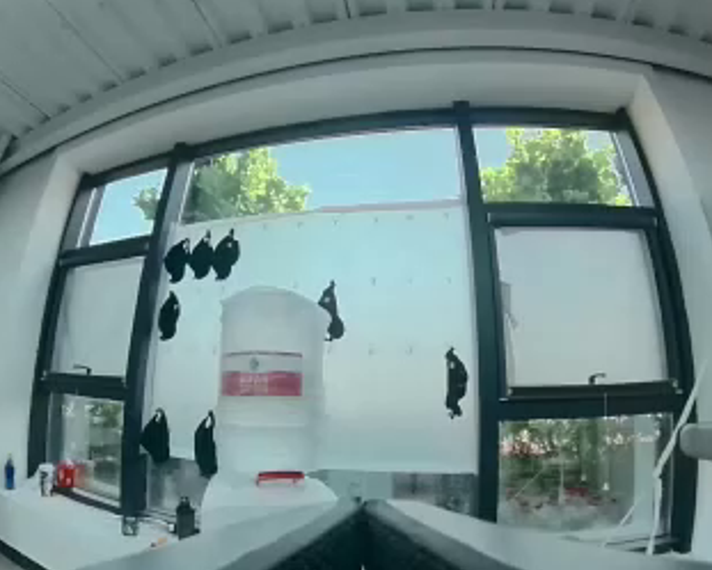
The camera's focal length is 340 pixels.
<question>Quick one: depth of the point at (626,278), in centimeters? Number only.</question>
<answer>132.2</answer>
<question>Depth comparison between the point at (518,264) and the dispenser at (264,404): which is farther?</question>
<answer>point at (518,264)</answer>
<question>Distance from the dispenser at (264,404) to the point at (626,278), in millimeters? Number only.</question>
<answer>1565</answer>
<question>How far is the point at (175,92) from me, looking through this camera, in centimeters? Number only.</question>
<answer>181.7</answer>
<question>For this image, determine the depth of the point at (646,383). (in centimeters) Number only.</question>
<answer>114.6</answer>
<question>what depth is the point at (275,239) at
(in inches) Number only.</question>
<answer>69.4</answer>
